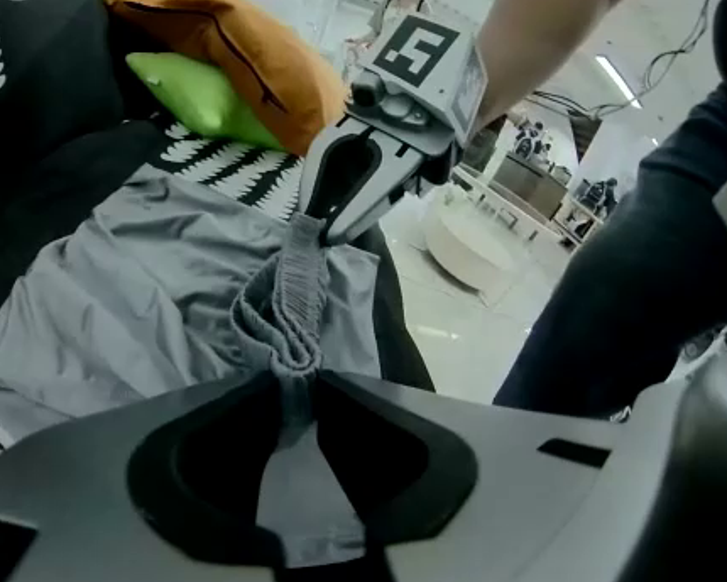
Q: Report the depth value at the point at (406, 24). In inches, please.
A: 5.3 in.
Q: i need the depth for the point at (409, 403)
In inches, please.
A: 3.1 in.
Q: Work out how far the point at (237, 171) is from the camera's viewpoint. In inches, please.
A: 12.3 in.
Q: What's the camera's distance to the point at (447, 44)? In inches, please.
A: 5.1 in.
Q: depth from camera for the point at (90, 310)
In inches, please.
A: 4.0 in.
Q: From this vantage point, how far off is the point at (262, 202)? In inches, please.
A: 11.1 in.
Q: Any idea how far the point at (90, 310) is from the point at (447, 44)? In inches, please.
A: 11.6 in.
